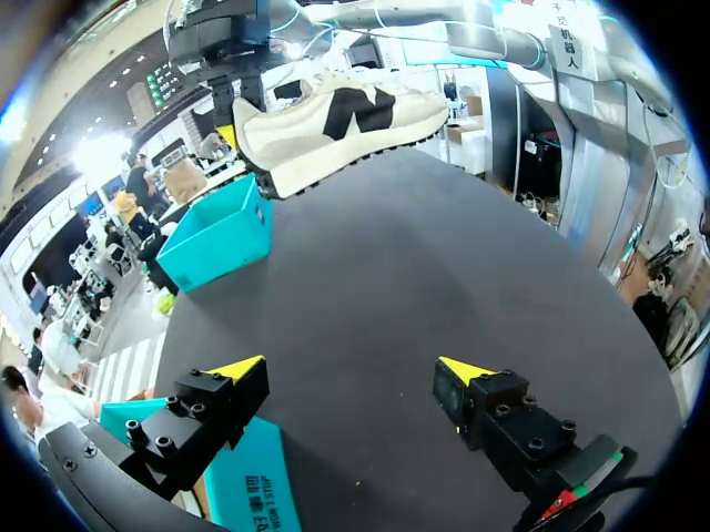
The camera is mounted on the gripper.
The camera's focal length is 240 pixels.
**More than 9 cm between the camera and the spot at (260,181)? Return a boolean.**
true

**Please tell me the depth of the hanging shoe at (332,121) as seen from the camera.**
19.7 cm

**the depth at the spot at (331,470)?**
20.8 cm

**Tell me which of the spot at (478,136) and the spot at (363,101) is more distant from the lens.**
the spot at (478,136)

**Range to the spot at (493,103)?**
130.9 cm

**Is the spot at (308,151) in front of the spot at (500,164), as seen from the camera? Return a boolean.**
true

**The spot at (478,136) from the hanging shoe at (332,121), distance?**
211.5 cm

